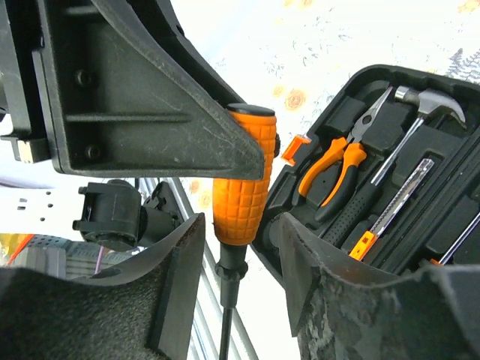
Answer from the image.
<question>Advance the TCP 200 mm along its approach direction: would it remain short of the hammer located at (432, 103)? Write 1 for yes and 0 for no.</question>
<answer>0</answer>
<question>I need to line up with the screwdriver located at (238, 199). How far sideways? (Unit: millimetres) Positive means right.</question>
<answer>-1</answer>
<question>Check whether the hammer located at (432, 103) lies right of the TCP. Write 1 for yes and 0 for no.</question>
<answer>1</answer>
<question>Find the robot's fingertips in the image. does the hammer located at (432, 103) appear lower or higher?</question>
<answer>higher</answer>
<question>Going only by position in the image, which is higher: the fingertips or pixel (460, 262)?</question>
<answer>the fingertips</answer>
